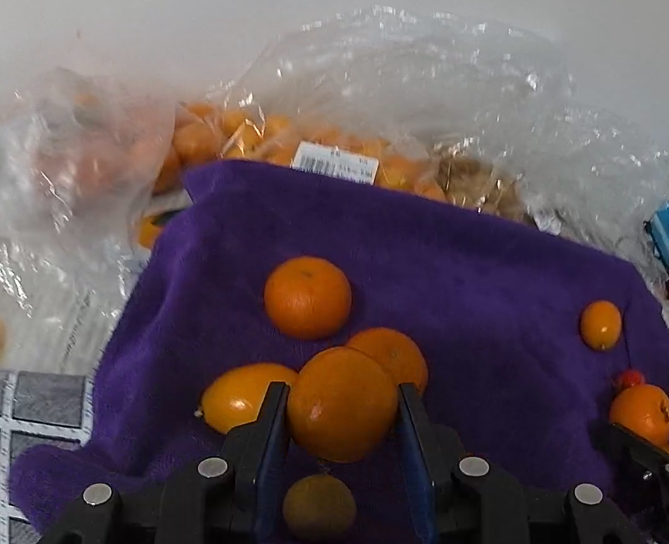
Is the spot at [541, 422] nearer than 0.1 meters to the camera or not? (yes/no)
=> no
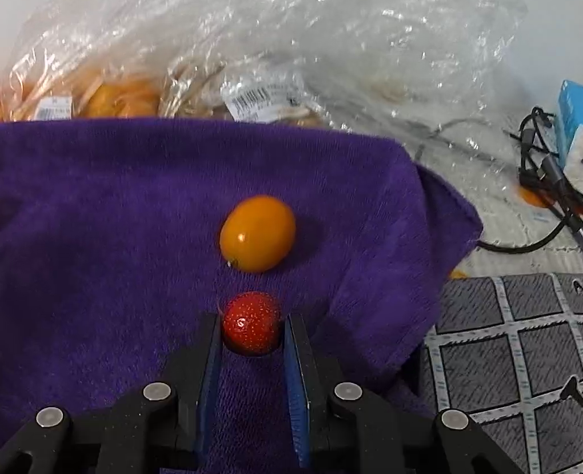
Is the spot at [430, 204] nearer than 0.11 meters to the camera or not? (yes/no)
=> no
